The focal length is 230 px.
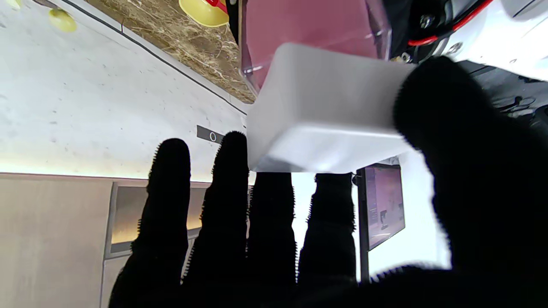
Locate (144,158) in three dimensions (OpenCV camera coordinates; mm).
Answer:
(-258, 11, 498)

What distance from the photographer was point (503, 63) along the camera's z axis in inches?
8.52

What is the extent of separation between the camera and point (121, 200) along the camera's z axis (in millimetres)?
452

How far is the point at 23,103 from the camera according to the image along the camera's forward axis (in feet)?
1.098

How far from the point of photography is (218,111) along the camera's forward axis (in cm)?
76.3

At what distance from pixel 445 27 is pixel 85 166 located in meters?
0.514

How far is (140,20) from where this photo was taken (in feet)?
1.663

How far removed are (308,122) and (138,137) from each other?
0.512m

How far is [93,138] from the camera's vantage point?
41.5cm

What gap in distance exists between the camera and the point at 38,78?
1.173 feet

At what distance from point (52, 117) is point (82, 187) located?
12.2cm

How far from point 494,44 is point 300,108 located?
0.246 metres

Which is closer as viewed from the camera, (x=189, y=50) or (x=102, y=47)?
(x=102, y=47)

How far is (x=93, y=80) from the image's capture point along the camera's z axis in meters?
0.433

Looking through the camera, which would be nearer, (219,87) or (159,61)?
(159,61)

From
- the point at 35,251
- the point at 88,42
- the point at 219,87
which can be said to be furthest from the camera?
the point at 219,87

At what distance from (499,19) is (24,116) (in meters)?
0.559

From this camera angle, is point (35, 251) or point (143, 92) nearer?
point (35, 251)

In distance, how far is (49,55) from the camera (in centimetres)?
37.9

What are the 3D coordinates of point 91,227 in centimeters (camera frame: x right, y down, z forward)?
(-30.2, 13.0, 40.3)

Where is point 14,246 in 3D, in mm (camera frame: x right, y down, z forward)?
(-344, 128, 311)

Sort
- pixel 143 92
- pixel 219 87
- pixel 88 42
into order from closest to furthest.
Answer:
pixel 88 42 → pixel 143 92 → pixel 219 87

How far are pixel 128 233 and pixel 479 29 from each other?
58.0cm
